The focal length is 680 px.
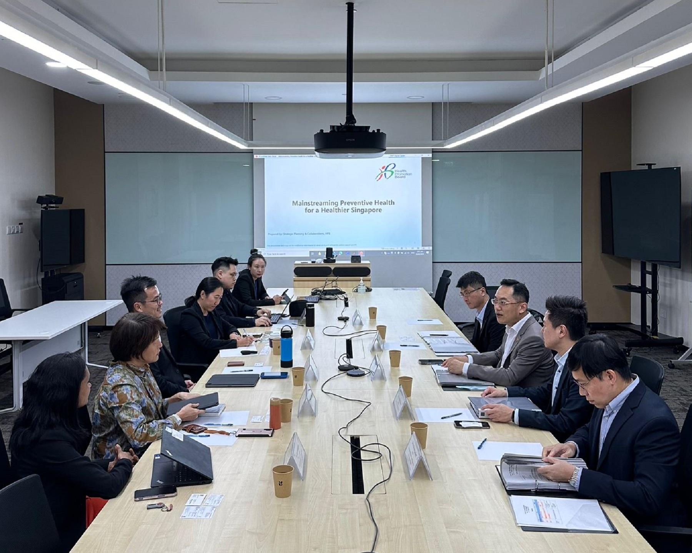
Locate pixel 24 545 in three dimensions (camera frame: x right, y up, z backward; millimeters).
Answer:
(-993, -827, -2096)

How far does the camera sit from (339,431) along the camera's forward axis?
312 cm

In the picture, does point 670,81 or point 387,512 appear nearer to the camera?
point 387,512

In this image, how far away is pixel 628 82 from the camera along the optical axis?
341 inches

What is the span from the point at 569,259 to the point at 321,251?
12.4ft

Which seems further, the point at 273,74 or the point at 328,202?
the point at 328,202

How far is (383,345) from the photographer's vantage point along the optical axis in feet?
16.4

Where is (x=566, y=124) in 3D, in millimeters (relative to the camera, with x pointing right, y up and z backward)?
(3294, 2269, -10156)

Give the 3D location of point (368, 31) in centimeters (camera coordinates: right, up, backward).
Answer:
(22, 248, -689)

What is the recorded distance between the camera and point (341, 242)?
1043 centimetres

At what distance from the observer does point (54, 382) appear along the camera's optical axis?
272 centimetres

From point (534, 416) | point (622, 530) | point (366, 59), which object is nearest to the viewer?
point (622, 530)

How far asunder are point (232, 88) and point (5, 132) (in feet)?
9.29

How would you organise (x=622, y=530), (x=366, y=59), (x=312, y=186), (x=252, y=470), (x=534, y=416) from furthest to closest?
(x=312, y=186) → (x=366, y=59) → (x=534, y=416) → (x=252, y=470) → (x=622, y=530)

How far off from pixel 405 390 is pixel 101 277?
305 inches

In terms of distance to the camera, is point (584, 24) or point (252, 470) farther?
point (584, 24)

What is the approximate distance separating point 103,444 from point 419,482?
4.97 ft

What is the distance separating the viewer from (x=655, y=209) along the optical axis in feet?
27.9

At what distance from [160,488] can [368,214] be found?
26.5ft

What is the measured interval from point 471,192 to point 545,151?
125 centimetres

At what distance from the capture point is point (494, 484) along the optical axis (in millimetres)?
2559

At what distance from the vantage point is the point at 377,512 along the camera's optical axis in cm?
231

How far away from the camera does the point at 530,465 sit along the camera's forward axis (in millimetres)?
2588
